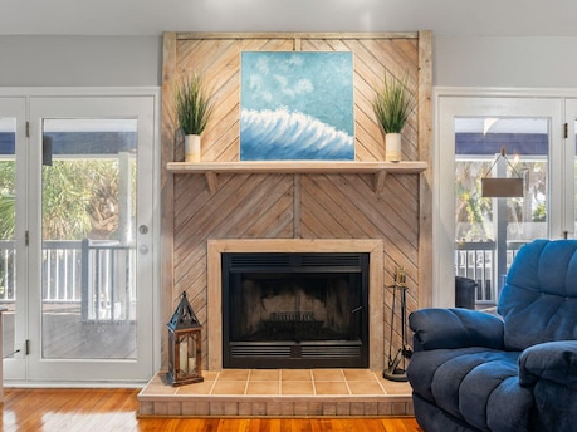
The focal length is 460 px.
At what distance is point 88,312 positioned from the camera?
3.18m

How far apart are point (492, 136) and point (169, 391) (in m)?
2.66

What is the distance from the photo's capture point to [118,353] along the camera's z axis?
3.14 meters

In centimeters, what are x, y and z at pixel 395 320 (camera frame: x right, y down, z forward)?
(72, 71, 308)

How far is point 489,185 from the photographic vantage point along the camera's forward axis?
309 centimetres

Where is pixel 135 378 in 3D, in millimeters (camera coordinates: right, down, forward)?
(-1041, 1106, 3122)

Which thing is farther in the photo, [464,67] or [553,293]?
[464,67]

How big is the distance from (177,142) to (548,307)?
240 centimetres

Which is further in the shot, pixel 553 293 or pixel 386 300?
pixel 386 300

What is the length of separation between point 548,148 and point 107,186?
3.03m

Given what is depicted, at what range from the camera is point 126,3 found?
2938 mm

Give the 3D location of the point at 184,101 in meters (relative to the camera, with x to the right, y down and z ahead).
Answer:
(-0.69, -0.76, 3.10)

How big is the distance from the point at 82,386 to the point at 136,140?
1704mm

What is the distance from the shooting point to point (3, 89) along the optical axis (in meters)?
3.19

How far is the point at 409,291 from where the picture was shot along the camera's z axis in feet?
10.1

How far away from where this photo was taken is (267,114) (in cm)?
311

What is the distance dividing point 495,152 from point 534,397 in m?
1.96

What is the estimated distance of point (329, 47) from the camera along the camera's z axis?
3.14 metres

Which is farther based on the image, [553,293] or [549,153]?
[549,153]

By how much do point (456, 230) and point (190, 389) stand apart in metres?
2.01

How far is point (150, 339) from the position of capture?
3125 millimetres
